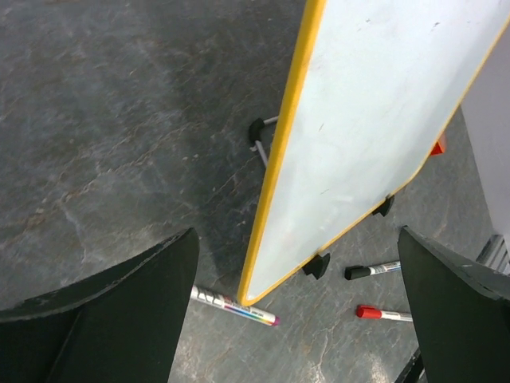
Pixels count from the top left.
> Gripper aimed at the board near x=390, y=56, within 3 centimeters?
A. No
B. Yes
A
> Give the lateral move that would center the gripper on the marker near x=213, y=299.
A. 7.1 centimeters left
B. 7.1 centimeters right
A
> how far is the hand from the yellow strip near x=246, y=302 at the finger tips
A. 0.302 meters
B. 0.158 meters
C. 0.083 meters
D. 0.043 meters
B
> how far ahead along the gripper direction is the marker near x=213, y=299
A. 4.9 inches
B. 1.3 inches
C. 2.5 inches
B
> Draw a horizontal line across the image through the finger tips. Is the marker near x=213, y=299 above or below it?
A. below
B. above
A
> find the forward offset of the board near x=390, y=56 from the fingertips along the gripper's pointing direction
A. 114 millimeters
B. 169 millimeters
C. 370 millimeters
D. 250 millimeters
A
